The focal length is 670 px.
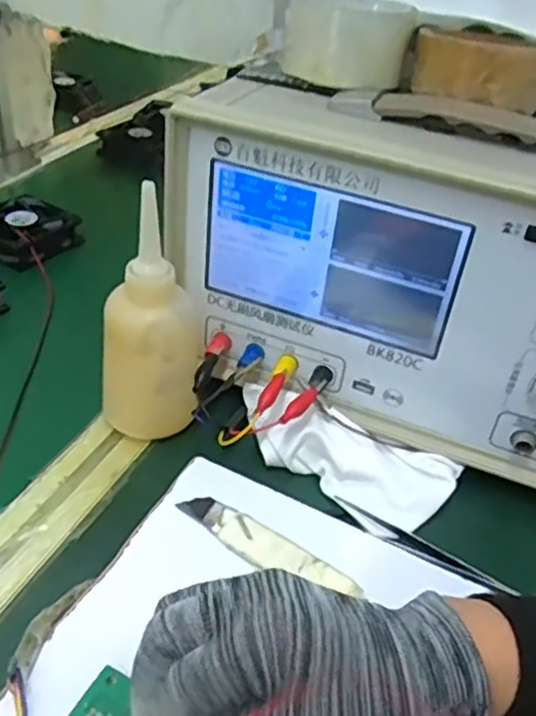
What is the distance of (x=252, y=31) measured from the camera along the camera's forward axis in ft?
1.77

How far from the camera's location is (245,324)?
0.45m

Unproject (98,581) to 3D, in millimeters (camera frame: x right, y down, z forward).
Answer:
(-87, 114, 342)

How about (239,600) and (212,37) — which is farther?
(212,37)

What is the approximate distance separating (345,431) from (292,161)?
0.561 ft

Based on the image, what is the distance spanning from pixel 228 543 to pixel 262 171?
0.21m

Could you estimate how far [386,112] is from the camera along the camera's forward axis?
0.40 metres

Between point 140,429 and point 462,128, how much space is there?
271 millimetres

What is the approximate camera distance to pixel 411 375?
424 millimetres

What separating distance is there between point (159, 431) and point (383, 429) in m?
0.15

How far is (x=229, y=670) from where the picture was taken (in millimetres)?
247

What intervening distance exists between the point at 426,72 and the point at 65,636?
1.220ft

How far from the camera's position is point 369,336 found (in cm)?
42.1

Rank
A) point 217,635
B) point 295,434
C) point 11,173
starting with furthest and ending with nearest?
point 11,173
point 295,434
point 217,635

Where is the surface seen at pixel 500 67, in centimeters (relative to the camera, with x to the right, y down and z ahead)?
(13.4, -16.8, 38.5)

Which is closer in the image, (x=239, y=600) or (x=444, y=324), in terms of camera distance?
(x=239, y=600)

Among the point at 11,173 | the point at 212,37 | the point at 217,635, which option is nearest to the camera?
the point at 217,635

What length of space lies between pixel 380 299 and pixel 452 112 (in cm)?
11.4

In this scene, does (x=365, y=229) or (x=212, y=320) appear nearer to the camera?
(x=365, y=229)

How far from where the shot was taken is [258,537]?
0.36m

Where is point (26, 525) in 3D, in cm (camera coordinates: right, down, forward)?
(-13.8, 9.6, 38.5)

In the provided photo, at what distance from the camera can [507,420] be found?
0.41 metres

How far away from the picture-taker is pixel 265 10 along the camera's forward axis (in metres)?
0.53
